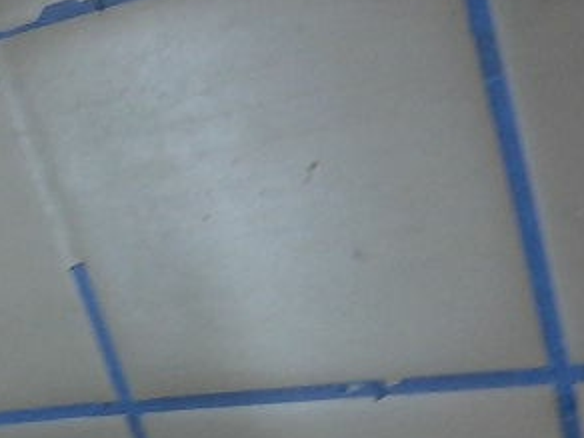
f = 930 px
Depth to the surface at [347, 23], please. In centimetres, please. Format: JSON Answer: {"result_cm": 44.3}
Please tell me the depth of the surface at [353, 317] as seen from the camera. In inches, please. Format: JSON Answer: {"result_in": 19.7}
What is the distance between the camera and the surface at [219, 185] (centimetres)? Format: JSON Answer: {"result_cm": 49.0}
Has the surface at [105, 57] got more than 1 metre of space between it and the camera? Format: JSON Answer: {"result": false}
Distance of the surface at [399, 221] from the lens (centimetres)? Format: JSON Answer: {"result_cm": 47.5}
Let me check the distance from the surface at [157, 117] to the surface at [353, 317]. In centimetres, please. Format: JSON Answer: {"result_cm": 14.8}
